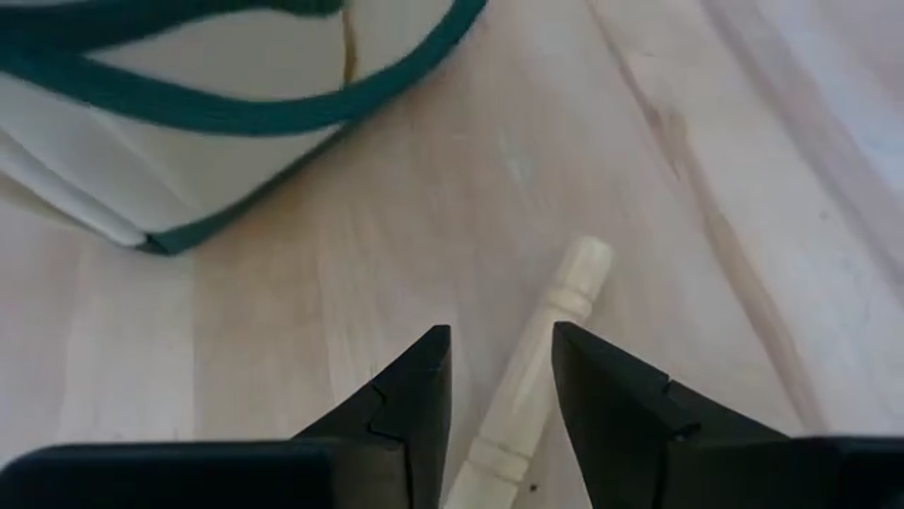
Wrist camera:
are the fingers sitting to the right of the green strap at (45,41)? Write 1 for yes and 0 for no.
1
where is the green strap at (45,41) relative to the wooden handle at (503,446) in camera left/right, up/down, forward/back terms? Give it in centimetres. Count right and down and forward as positive.
[-9.9, -9.9, -3.8]
